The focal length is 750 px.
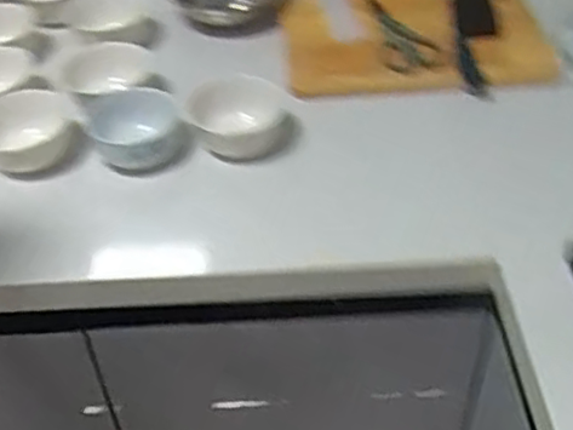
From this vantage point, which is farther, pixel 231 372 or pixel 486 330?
pixel 231 372

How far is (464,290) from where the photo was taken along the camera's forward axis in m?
0.771

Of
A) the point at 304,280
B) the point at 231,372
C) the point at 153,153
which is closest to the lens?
the point at 304,280

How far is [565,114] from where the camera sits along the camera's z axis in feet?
2.959

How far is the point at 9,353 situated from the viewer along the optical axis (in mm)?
1080

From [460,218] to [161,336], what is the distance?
1.604 ft

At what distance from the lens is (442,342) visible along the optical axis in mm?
1066

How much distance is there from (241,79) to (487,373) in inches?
21.03

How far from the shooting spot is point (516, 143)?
2.956ft

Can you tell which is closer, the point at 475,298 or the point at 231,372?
the point at 475,298

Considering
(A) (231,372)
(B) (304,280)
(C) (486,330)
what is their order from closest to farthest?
1. (B) (304,280)
2. (C) (486,330)
3. (A) (231,372)

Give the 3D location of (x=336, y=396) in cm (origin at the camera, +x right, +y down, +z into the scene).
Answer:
(7.5, 27.1, 115.3)

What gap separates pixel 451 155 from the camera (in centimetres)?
91.4

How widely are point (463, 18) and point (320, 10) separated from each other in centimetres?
20.6

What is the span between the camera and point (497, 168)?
35.20 inches

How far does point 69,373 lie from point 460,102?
0.657 meters

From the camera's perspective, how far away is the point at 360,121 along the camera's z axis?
94.2 cm

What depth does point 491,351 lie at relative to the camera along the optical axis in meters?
1.047

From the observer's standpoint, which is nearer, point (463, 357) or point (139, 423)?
point (463, 357)

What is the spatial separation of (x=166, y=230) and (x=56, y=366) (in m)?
0.342

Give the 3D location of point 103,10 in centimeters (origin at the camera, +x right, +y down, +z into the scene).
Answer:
(-26.1, -29.1, 105.1)

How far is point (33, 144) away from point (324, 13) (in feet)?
1.469

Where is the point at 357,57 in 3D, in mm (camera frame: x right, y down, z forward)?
(94, -207, 978)
